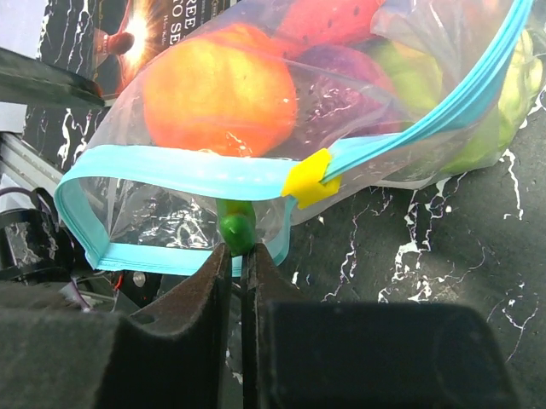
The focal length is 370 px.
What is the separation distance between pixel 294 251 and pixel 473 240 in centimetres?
14.0

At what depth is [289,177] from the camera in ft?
0.335

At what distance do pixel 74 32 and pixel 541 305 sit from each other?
1.927 ft

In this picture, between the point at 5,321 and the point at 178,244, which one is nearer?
the point at 5,321

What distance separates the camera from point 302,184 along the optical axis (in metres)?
0.101

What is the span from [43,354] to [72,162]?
0.539 m

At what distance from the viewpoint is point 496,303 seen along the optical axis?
0.256 metres

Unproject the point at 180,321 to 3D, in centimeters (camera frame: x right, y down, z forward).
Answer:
(-1.8, 2.3, 7.3)

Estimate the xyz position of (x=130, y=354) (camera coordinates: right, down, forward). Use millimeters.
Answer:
(-15, 15, 37)

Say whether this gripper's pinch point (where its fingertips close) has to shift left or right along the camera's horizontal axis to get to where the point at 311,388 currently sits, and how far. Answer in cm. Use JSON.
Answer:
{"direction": "right", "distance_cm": 1.7}

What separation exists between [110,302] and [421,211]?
1.249 ft

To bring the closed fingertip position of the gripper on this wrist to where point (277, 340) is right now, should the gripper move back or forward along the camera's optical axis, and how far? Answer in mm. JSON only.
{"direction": "back", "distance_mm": 112}

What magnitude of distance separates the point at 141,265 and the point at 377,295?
0.644 feet

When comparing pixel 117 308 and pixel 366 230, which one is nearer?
pixel 366 230

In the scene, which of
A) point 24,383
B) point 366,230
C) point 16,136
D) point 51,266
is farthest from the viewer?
point 16,136

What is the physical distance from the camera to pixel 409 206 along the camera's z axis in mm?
283

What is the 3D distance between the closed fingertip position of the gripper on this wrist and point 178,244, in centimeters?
3.4

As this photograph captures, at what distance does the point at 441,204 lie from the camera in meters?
0.272

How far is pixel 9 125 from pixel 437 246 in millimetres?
651

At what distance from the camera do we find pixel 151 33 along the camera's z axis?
0.405 m

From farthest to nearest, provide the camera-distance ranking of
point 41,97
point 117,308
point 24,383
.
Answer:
point 117,308 → point 41,97 → point 24,383

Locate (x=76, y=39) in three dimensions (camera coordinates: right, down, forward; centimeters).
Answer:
(-26.6, -22.3, 48.7)

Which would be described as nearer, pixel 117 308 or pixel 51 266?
pixel 51 266

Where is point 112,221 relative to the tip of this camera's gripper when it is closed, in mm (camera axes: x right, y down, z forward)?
(-57, -11, 12)

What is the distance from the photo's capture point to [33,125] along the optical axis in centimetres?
54.9

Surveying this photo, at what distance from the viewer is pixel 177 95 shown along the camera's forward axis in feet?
0.473

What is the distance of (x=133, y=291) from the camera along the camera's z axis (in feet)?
1.428
